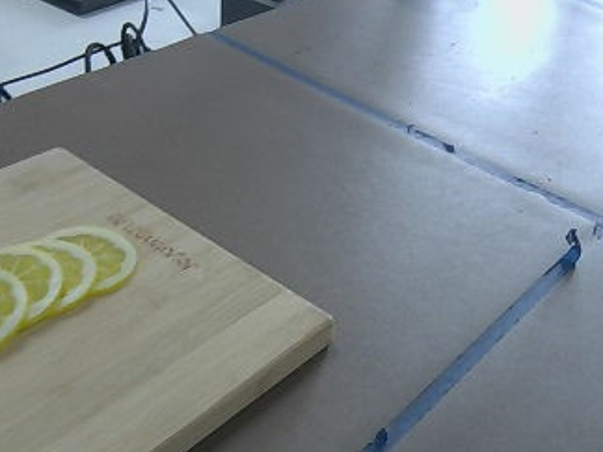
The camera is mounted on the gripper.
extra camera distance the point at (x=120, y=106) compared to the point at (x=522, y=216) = 3.5 inches
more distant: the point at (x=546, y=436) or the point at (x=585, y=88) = The point at (x=585, y=88)
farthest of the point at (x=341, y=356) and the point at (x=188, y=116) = The point at (x=188, y=116)
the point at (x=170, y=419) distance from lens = 15.7 inches
